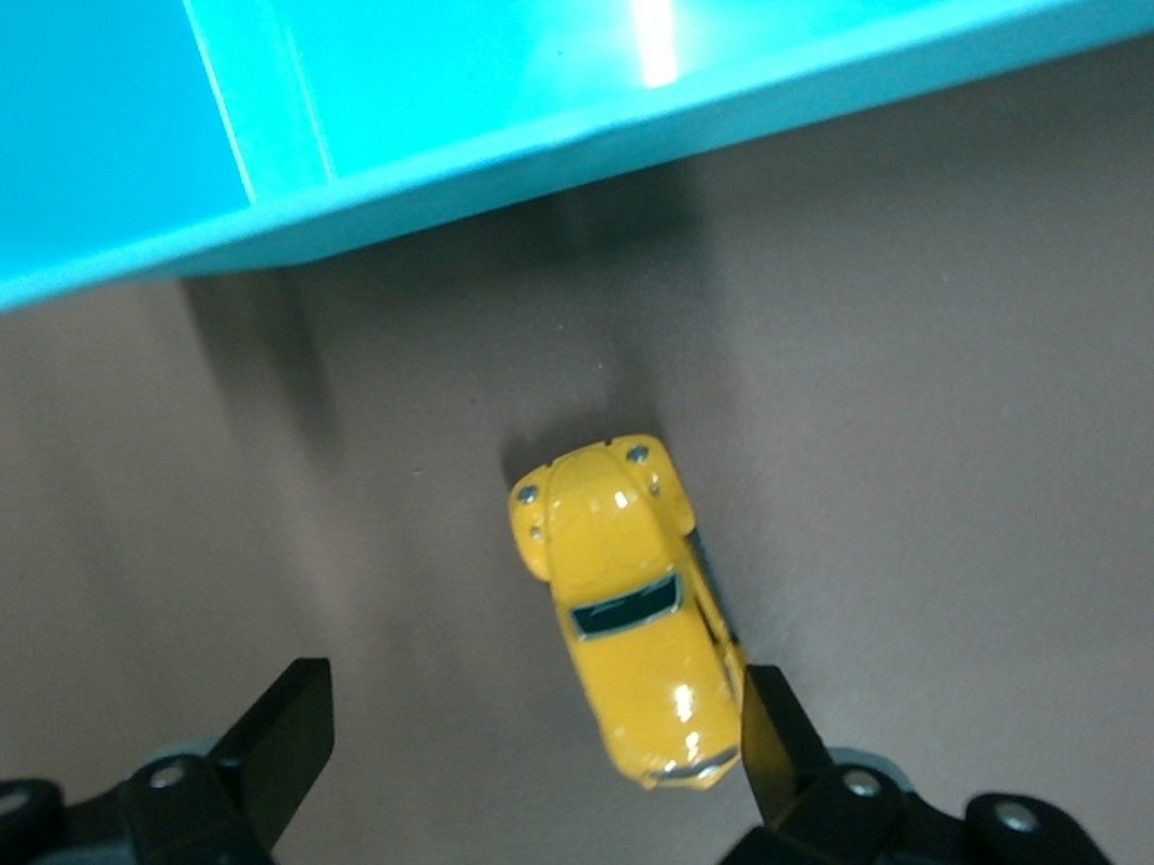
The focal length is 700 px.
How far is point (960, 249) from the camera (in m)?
0.19
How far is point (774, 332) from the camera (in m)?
0.19
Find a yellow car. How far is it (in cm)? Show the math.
Pixel: (603, 518)
Edge pixels: (573, 453), (711, 784)
Apparent size = √((711 − 573)² + (784 − 453)²) = 359 px
Physical size ≈ 9.9 cm
Distance = focal length × physical size ÷ apparent size = 700 × 9.9 ÷ 359 = 19.3 cm
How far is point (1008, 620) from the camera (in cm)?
20.9
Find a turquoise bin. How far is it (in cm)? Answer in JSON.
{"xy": [186, 136], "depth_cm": 17.0}
